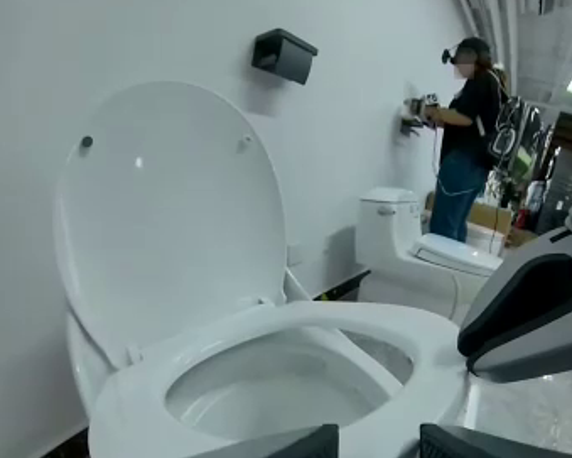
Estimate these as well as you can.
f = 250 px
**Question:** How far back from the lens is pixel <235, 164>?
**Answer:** 0.488 meters

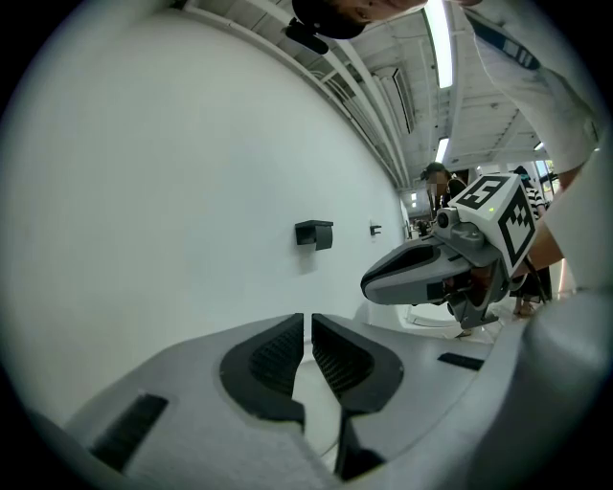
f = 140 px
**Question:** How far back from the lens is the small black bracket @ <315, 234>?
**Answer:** 0.608 meters

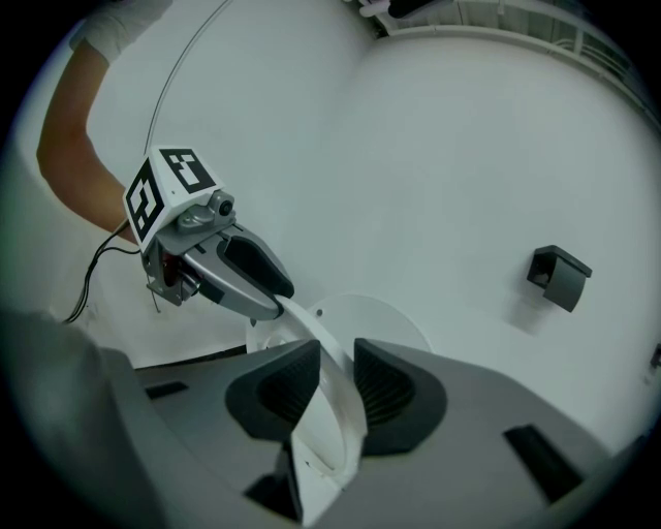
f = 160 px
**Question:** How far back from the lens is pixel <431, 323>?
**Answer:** 0.448 meters

